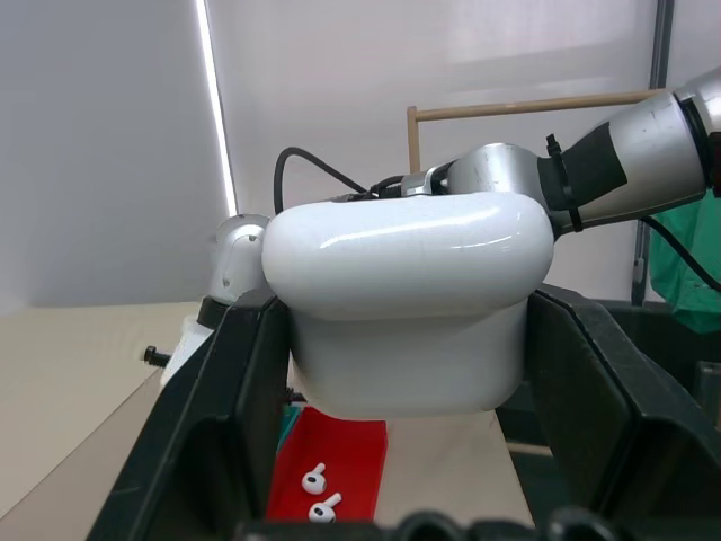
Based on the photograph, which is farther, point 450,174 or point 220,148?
point 220,148

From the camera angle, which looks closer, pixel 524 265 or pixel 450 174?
pixel 524 265

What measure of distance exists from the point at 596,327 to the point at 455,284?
24 mm

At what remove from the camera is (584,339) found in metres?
0.071

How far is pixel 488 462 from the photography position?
1.091 ft

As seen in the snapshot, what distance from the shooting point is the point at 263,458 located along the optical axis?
7.2 centimetres

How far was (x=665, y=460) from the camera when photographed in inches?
2.37

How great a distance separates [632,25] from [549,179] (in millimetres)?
996

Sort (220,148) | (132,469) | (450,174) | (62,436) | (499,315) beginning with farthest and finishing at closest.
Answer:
1. (220,148)
2. (62,436)
3. (450,174)
4. (499,315)
5. (132,469)

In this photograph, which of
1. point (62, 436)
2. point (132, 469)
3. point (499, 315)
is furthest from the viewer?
point (62, 436)

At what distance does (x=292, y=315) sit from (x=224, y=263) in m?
0.222

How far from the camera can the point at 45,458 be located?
382mm

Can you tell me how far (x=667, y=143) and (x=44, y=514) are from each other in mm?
482

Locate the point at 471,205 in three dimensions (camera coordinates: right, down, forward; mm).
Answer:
(20, -12, 79)

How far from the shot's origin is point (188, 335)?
1.035 ft

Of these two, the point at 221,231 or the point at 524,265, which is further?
the point at 221,231

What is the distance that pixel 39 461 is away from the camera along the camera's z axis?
0.379 meters

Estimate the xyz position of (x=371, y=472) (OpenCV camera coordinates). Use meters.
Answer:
(0.008, 0.149, 0.328)

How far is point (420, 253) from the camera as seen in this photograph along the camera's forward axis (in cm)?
7.5

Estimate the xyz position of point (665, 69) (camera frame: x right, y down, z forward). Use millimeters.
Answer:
(689, -464, 983)

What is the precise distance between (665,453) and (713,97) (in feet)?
0.845

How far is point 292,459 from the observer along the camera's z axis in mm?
339
